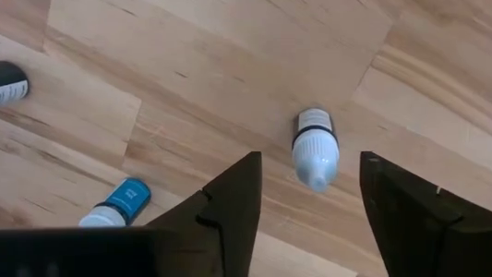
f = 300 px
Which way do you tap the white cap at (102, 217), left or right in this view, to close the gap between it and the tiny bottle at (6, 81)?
left
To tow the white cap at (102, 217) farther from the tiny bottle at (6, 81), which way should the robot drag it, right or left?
right
